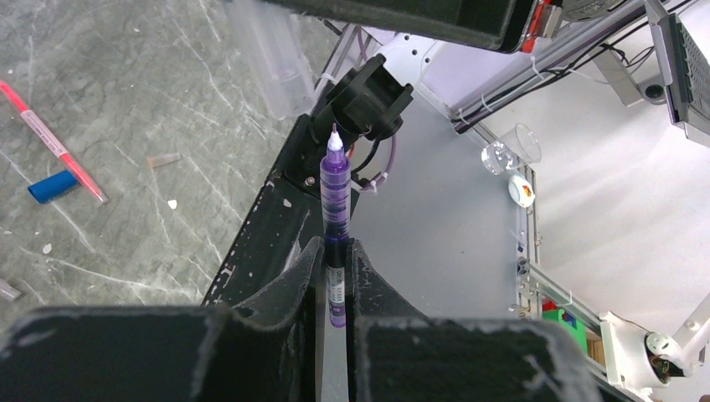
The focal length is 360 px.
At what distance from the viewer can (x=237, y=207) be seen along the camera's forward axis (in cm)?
41.0

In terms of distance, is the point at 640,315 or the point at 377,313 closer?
the point at 377,313

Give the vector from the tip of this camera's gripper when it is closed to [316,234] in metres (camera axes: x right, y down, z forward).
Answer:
(-0.041, 0.022, 0.308)

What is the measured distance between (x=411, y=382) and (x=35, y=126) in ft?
1.36

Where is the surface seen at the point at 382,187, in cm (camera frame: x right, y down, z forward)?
(4.3, -2.5, 55.9)

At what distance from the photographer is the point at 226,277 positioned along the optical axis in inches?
14.75

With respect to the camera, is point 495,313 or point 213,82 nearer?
point 213,82

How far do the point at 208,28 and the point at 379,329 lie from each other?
543 mm

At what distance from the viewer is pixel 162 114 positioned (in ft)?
1.31

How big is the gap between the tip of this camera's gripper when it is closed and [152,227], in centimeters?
27.8

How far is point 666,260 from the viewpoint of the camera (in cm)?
137.4

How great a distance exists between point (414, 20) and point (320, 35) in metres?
0.57

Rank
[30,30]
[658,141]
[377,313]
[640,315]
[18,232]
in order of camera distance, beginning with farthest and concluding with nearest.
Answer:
[640,315], [658,141], [30,30], [18,232], [377,313]

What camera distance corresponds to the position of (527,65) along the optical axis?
645 mm

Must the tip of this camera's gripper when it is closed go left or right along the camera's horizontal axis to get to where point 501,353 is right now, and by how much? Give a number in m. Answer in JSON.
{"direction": "right", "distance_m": 0.019}

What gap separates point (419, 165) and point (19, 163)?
1.705ft

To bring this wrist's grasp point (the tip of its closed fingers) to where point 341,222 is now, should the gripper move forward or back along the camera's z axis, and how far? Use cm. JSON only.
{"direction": "back", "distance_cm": 2.5}

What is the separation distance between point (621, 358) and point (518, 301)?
27.1 cm

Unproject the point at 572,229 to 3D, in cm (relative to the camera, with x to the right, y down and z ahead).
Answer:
(80.1, 9.5, 131.8)

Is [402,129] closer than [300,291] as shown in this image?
No

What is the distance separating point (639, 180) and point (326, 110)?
42.07 inches

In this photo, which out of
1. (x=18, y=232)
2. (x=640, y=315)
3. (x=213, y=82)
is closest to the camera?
(x=18, y=232)

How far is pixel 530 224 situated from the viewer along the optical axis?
0.80 meters

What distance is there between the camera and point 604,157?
1.00 meters

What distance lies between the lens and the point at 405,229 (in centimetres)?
55.8

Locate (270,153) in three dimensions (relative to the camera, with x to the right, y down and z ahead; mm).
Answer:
(-107, -64, 464)

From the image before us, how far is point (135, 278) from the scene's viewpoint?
1.074 feet
